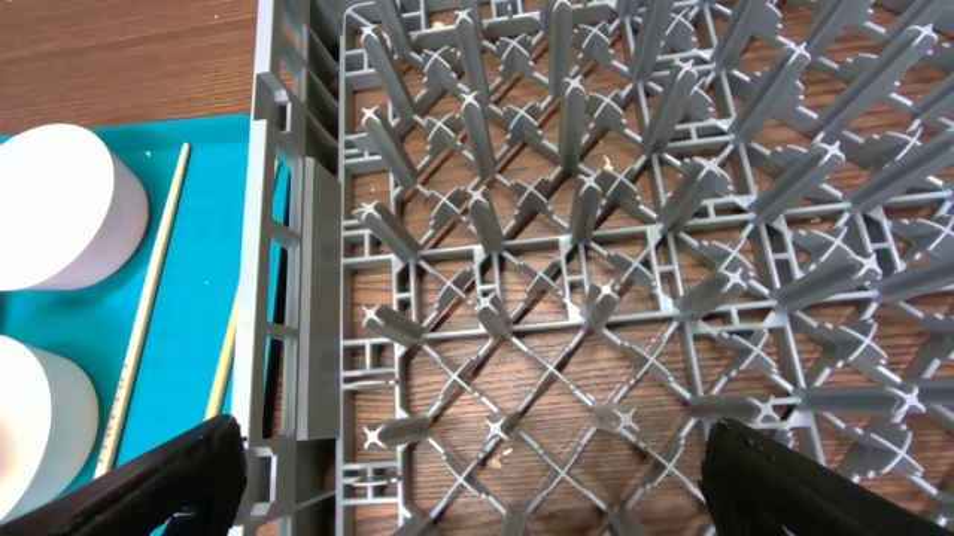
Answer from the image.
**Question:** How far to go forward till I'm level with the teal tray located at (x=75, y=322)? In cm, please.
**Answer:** 22.4

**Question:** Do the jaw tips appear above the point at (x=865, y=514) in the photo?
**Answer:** yes

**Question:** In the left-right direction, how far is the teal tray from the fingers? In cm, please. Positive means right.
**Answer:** -28.8

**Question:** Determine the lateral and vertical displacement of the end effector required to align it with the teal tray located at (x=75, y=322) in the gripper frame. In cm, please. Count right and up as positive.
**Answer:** [-28.8, -10.9]

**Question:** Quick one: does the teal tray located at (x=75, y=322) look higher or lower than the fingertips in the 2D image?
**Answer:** higher

